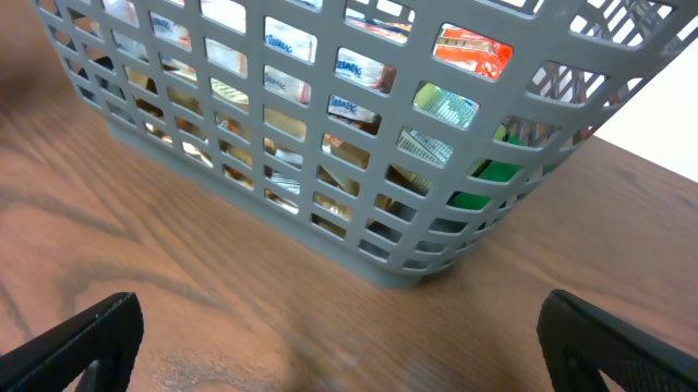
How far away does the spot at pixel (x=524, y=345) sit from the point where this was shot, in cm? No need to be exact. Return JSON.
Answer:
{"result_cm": 26}
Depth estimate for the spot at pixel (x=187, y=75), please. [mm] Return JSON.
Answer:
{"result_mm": 217}
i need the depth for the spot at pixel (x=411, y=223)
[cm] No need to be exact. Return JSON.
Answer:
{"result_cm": 20}
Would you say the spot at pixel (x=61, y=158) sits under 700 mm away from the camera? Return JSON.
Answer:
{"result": true}
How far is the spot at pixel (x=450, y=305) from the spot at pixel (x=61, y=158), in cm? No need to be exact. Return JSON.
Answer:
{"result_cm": 34}
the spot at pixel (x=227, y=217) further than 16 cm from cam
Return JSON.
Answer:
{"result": true}
